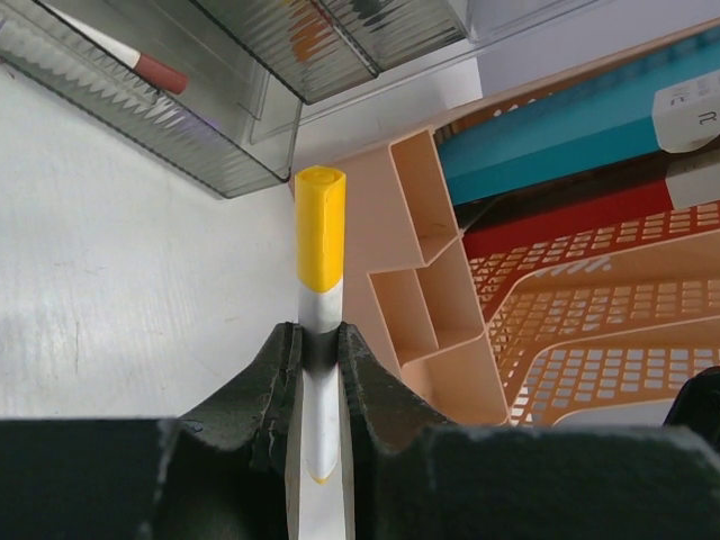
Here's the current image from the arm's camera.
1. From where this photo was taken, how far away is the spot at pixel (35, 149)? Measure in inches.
8.6 in.
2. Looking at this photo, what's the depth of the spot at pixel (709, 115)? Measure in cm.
27.3 cm.
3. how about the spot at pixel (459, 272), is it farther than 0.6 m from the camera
Nope.
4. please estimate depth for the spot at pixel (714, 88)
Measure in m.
0.281 m.
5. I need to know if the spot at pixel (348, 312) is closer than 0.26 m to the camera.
Nope.
